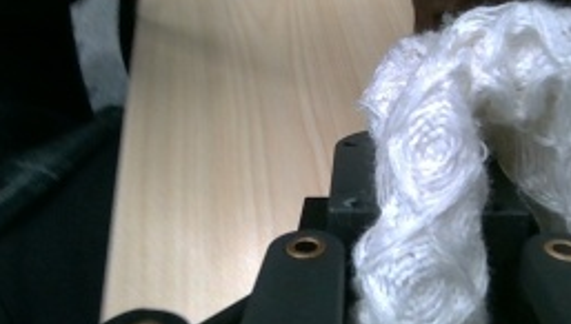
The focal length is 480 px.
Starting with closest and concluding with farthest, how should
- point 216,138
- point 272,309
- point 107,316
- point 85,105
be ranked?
1. point 272,309
2. point 107,316
3. point 216,138
4. point 85,105

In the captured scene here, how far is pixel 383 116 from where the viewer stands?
3.35 inches

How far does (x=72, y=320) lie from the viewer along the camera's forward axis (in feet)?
0.785

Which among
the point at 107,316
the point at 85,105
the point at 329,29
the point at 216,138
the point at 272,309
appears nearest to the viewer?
the point at 272,309

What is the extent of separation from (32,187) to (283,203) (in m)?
0.147

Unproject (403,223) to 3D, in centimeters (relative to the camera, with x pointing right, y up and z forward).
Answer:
(1.7, -0.9, 6.7)

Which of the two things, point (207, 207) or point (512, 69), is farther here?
point (207, 207)

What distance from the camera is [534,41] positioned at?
63mm

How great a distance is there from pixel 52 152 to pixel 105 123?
31 millimetres

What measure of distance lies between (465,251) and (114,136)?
25.1 centimetres

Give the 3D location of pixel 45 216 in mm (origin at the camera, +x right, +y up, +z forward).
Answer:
(-116, -26, 259)

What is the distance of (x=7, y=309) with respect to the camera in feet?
0.780

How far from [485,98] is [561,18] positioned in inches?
0.60

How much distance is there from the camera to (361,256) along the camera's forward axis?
71 millimetres

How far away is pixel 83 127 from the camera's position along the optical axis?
29.8cm

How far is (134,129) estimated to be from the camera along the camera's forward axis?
223 millimetres

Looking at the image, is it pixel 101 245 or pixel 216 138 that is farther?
pixel 101 245

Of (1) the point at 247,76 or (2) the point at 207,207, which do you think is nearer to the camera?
(2) the point at 207,207

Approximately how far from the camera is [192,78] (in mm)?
235

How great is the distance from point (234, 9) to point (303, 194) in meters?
0.126

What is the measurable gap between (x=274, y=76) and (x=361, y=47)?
43mm

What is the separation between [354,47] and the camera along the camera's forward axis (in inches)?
8.88

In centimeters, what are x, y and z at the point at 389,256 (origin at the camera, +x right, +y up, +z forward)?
(1.4, -1.3, 6.6)
